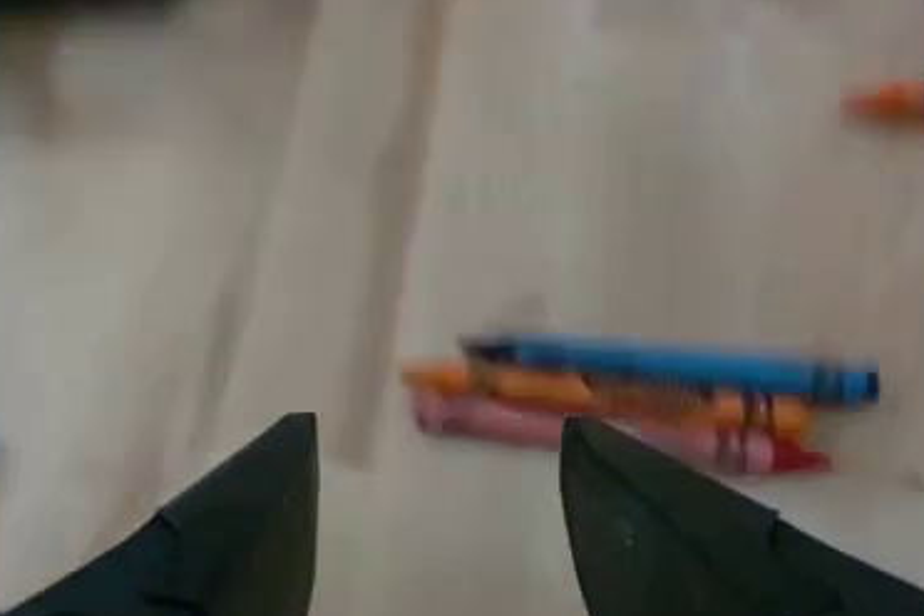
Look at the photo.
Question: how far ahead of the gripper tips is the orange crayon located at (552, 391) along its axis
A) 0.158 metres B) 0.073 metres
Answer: B)

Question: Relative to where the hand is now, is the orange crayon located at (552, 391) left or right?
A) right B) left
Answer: A)

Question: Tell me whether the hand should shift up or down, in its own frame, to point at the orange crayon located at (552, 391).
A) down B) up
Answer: A)

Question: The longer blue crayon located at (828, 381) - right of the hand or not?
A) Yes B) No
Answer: A)

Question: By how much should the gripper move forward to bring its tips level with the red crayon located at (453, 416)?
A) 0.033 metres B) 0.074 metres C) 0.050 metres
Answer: B)

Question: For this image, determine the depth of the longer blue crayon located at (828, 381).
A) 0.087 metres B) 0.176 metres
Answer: B)

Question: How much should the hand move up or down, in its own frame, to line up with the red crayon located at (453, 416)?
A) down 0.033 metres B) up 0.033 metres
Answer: A)

